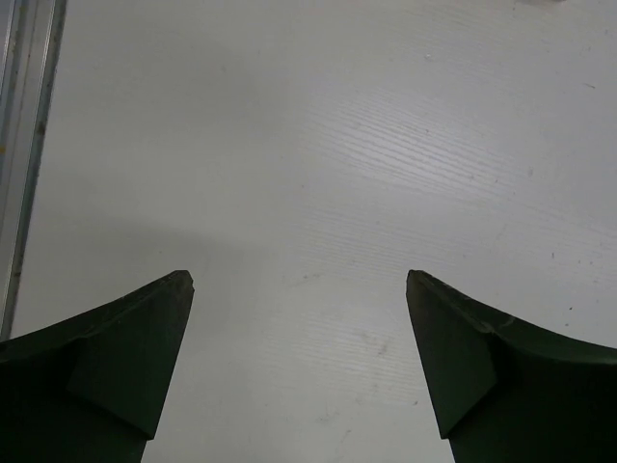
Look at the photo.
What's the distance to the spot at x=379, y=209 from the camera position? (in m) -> About 0.303 metres.
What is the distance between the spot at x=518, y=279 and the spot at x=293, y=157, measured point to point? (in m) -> About 0.229 metres.
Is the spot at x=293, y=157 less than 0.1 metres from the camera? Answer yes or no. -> No.
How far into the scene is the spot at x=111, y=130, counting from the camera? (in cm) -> About 25.8 centimetres.
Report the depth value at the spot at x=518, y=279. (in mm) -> About 338 millimetres.
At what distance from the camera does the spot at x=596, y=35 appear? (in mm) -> About 312 millimetres.
